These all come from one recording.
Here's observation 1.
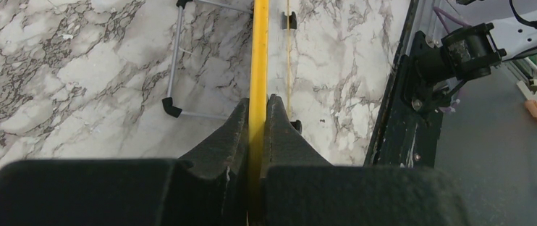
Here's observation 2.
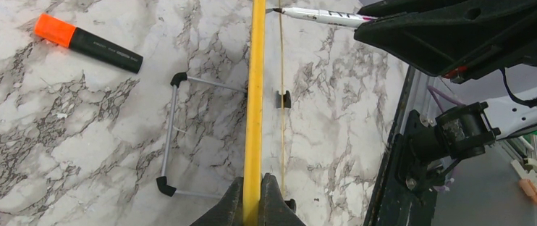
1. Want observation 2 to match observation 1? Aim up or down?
Down
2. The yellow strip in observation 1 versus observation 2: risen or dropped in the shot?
Risen
